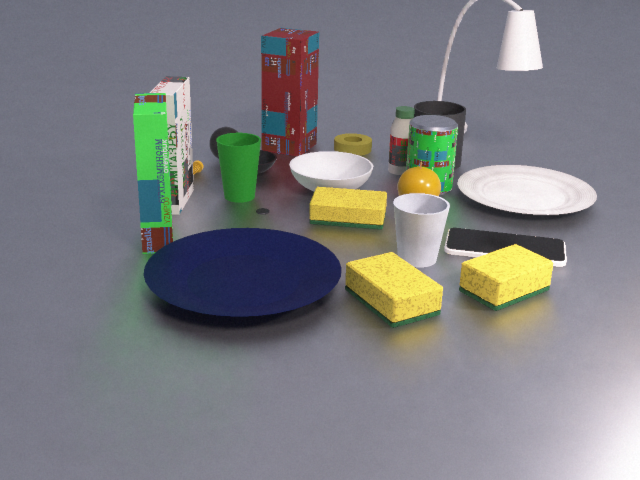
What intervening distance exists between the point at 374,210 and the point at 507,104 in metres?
0.74

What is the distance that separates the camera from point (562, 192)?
1.36 metres

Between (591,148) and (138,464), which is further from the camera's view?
(591,148)

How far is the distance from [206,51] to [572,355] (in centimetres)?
152.2

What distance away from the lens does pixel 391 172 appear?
1.43m

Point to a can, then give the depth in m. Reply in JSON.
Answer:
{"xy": [433, 147], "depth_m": 1.307}

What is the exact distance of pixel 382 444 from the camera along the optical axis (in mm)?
787

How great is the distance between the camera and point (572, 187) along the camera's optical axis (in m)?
1.36

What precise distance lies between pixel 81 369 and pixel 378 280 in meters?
0.34

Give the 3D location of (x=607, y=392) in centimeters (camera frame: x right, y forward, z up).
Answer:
(28.8, 87.1, -15.3)

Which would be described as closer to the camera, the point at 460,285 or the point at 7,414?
the point at 7,414

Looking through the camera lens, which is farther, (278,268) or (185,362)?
(278,268)

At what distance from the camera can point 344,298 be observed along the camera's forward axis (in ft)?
3.40

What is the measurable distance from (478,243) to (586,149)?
51.1 centimetres

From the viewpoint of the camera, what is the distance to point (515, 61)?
1386 mm

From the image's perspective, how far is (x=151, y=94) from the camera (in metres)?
1.14

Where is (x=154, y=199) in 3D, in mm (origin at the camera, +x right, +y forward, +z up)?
(-210, 1104, 51)

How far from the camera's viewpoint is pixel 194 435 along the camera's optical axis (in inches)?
31.20
